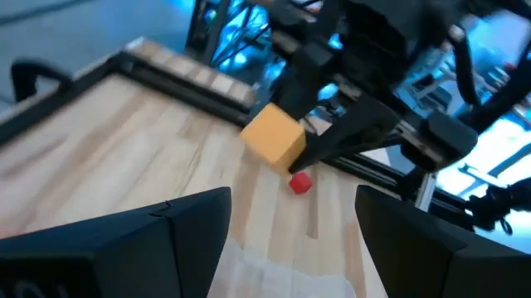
What is the lateral distance, with direction, from the gripper tips to the red cube? Measure in inches.
Right 2.1 inches.
How much further along its pointing direction must the tool tip go to reach the level of the orange-yellow block? Measure in inches.
2.6 inches.
Project the fingertip-to-red cube vector onto the approach axis: how long is it? Measure in inches.
14.6 inches.
